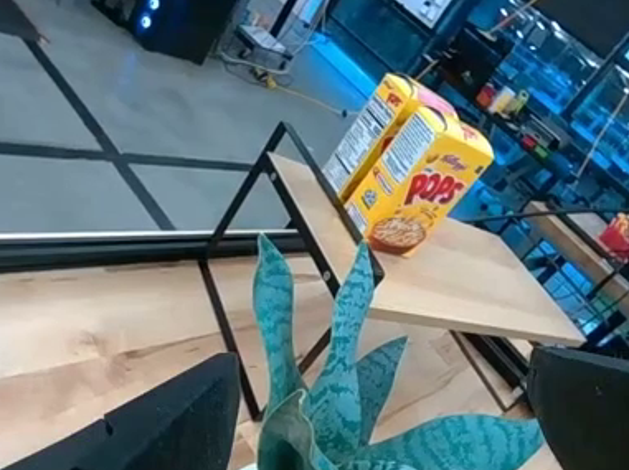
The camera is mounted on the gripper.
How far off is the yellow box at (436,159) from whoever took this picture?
Depth: 0.436 m.

